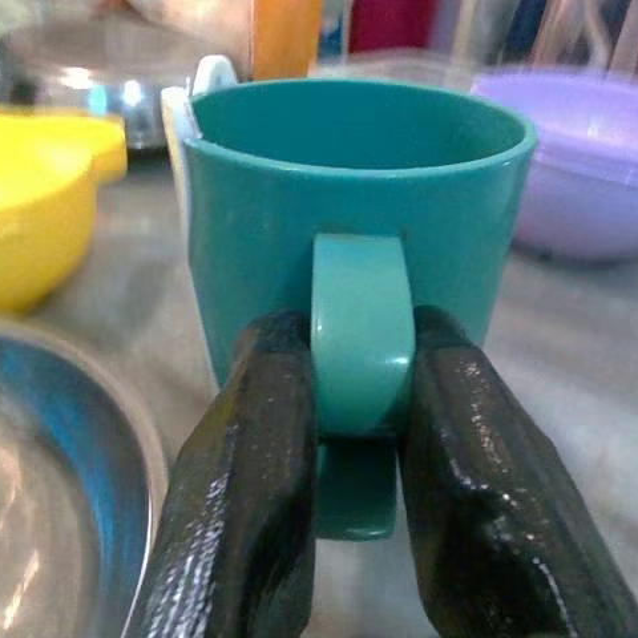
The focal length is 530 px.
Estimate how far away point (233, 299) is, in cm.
12.1
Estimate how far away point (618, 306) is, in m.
0.27
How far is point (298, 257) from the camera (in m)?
0.10
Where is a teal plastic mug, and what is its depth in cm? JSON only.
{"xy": [354, 202], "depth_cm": 9.5}
